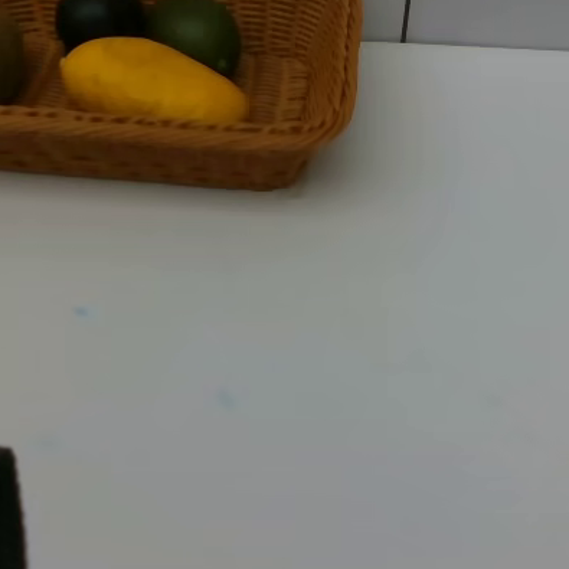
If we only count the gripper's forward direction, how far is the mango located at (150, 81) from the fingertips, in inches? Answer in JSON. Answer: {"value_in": 17.3}
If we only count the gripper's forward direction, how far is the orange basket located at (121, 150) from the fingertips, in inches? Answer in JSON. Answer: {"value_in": 16.5}
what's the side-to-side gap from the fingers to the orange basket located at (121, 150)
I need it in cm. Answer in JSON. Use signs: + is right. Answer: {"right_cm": -9.7}
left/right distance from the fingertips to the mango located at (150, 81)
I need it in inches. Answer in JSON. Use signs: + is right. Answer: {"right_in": -3.1}
